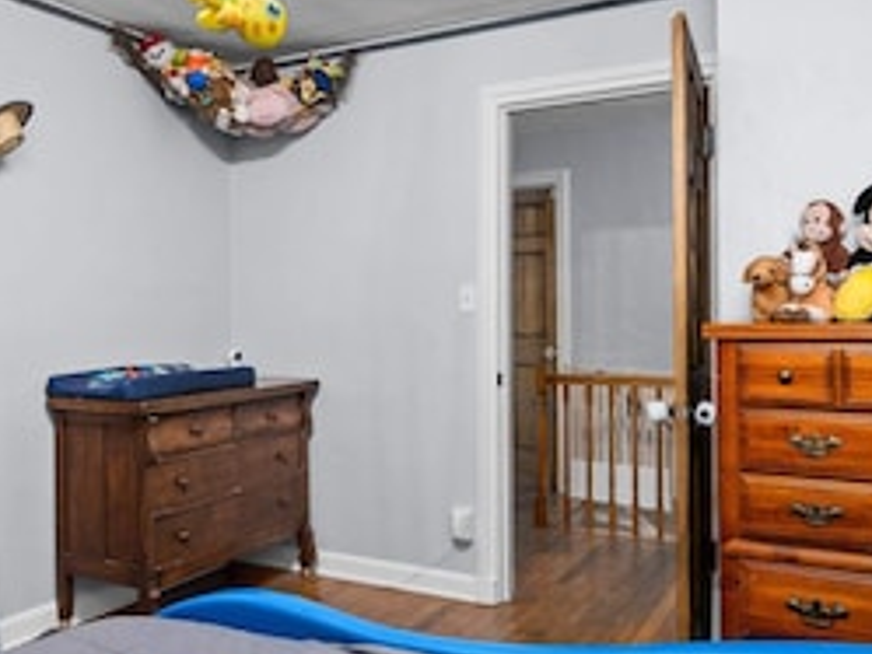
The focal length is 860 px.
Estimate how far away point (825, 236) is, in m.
2.30
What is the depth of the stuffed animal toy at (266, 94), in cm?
364.3
